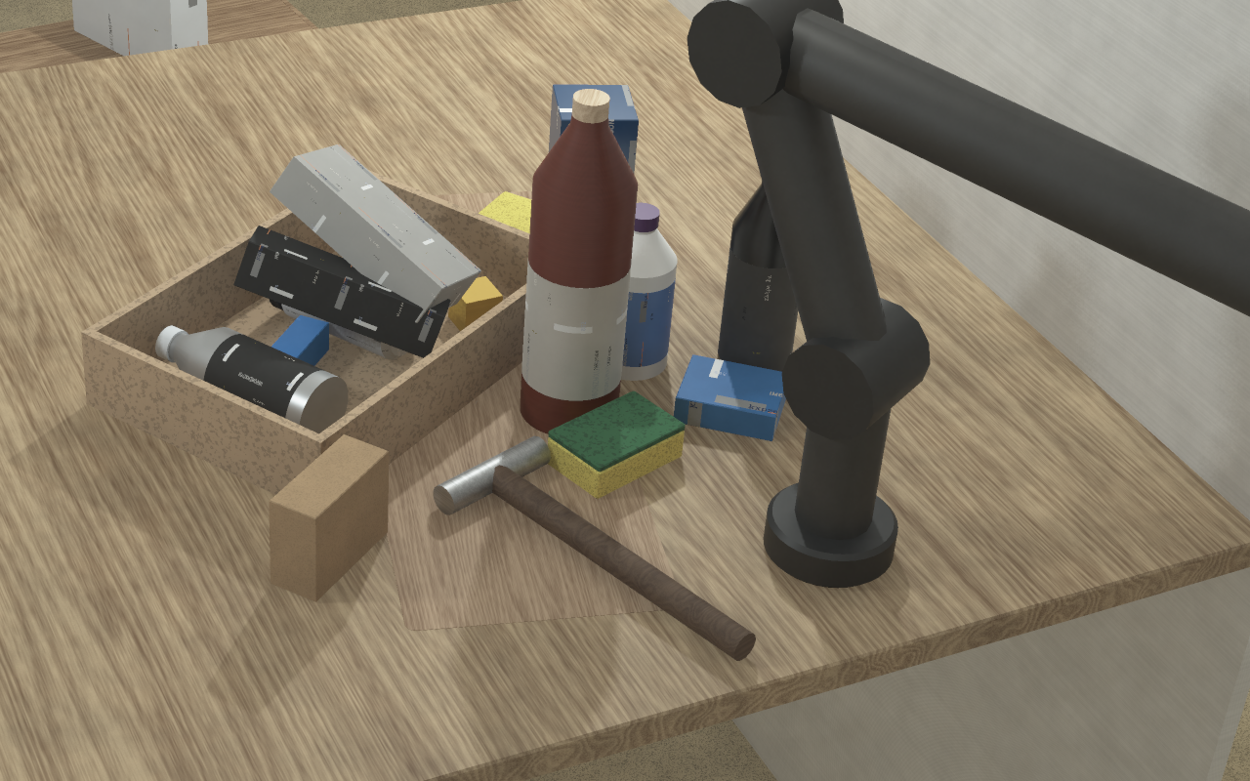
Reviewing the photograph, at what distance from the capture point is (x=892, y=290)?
2.212 meters

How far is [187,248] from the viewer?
7.154 feet

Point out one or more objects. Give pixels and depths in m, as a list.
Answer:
- box (373,227): 1.949 m

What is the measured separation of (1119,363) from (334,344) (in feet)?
2.366

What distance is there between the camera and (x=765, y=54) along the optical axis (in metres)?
1.625

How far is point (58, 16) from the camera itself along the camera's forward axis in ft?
14.957

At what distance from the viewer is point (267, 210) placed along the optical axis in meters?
2.251

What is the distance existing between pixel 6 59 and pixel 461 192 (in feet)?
3.015

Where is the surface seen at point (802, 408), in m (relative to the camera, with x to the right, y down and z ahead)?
(0.138, 0.014, 1.753)

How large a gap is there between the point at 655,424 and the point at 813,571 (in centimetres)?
21.0

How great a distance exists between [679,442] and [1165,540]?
42.2 cm

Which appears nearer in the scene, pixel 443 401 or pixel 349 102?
pixel 443 401

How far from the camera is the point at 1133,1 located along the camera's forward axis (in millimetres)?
1942

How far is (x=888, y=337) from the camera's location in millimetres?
1737

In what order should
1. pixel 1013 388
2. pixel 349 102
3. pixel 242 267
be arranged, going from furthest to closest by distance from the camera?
pixel 349 102, pixel 1013 388, pixel 242 267

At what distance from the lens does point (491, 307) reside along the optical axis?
81.75 inches

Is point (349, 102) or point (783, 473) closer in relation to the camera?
point (783, 473)

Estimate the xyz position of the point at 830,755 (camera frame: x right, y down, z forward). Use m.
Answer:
(0.251, 0.446, 2.743)
